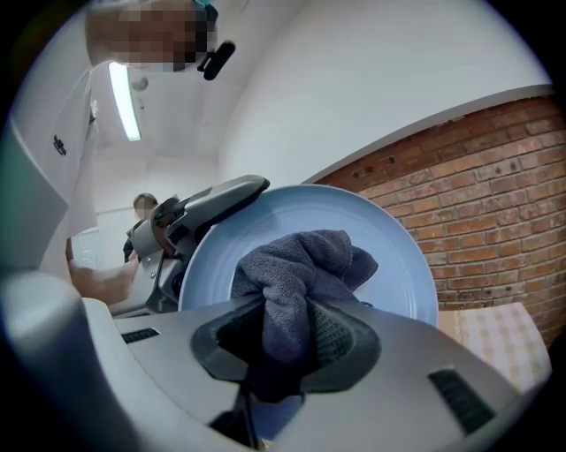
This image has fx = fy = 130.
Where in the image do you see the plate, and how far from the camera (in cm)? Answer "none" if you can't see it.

column 390, row 257, 15 cm

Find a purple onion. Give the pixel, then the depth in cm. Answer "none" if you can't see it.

none

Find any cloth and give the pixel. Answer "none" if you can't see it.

column 297, row 274

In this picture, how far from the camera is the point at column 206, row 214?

12 cm

